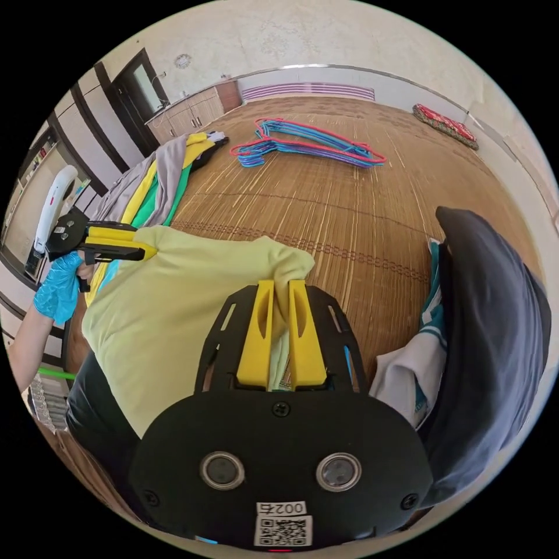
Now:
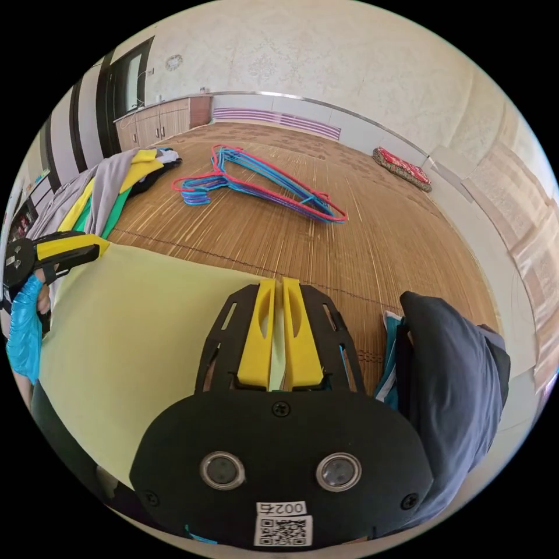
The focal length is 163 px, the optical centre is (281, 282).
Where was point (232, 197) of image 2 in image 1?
[282, 157]
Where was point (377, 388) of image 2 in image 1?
[424, 305]
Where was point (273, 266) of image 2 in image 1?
[324, 200]
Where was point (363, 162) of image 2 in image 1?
[403, 119]
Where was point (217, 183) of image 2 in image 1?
[267, 147]
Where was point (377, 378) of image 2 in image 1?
[424, 297]
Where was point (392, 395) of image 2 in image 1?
[438, 309]
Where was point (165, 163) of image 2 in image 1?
[216, 142]
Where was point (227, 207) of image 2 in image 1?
[280, 164]
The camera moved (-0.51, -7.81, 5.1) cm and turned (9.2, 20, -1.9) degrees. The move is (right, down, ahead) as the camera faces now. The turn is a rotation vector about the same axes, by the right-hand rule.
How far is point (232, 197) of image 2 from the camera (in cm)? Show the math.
Match in image 1: (282, 157)
Lens distortion: too large to triangulate
Depth by eye ≈ 34.0 cm
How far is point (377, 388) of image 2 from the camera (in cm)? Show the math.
Match in image 1: (424, 305)
Lens distortion: too large to triangulate
Depth by eye ≈ 17.7 cm
